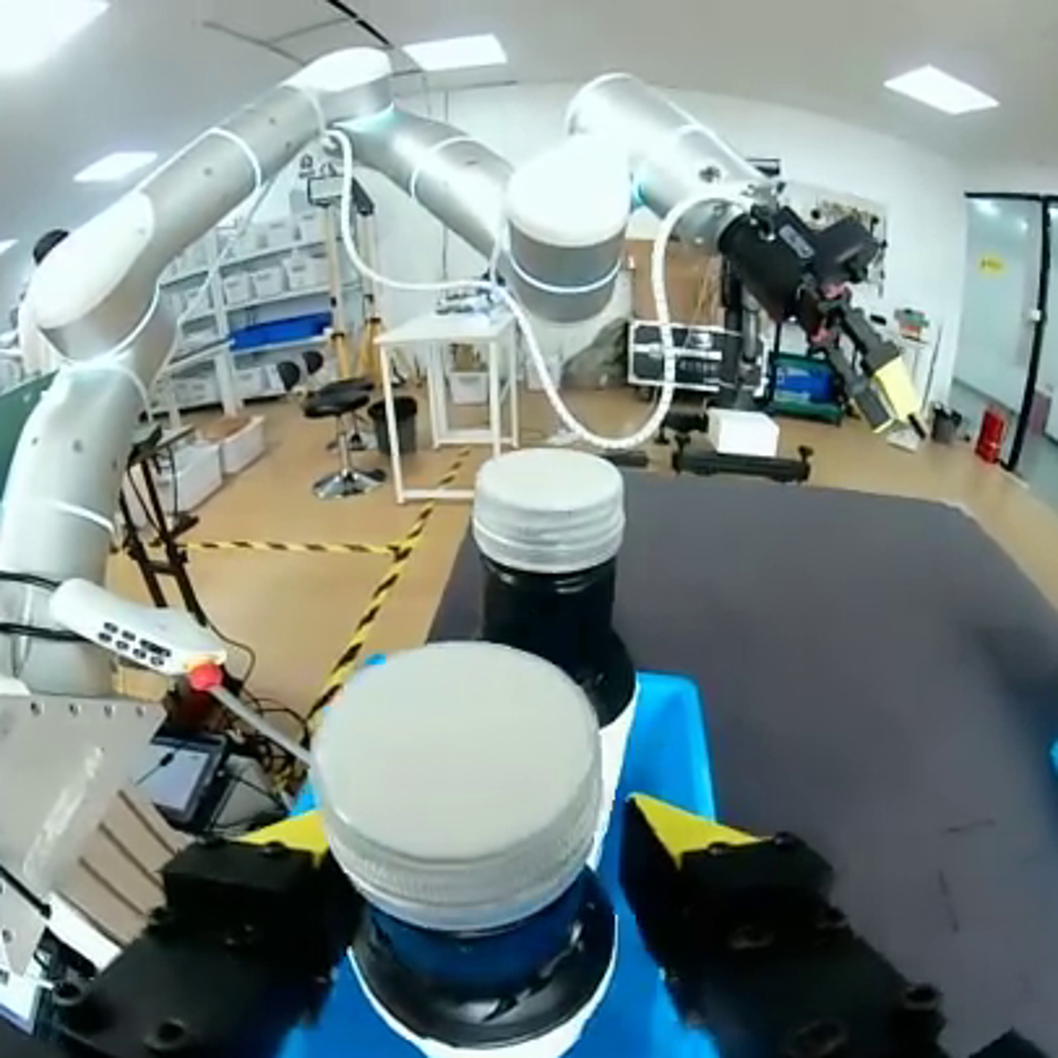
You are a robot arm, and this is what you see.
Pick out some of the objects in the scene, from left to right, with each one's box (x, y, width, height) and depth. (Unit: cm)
1. white storage box: [156, 443, 68, 70]; 241.5 cm
2. white storage box: [219, 417, 47, 57]; 280.2 cm
3. blue plastic bin: [229, 313, 102, 39]; 352.2 cm
4. white storage box: [253, 263, 34, 34]; 336.6 cm
5. white storage box: [294, 211, 29, 34]; 312.7 cm
6. black stool: [302, 378, 84, 122]; 234.9 cm
7. white table: [378, 313, 141, 190]; 197.5 cm
8. white storage box: [448, 370, 42, 34]; 336.9 cm

